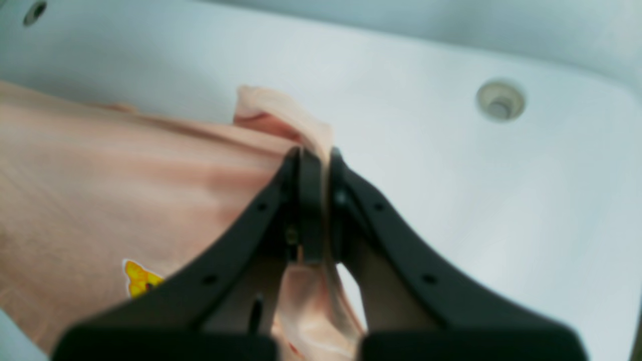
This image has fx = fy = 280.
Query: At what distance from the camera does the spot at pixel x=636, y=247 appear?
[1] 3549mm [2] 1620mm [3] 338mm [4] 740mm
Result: 3
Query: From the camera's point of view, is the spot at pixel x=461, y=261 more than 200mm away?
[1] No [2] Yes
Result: 2
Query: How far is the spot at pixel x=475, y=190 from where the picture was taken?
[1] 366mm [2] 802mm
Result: 1
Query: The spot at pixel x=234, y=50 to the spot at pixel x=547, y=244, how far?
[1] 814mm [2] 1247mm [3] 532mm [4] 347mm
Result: 3
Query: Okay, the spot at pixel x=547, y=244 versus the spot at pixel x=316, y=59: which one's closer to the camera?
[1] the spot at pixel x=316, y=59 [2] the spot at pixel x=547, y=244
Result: 2
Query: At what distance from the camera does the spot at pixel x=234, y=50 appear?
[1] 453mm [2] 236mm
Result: 1
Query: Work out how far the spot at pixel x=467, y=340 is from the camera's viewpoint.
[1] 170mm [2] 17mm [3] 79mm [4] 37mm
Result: 4
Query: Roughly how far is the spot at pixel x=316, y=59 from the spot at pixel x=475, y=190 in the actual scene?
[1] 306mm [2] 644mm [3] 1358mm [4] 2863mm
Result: 1
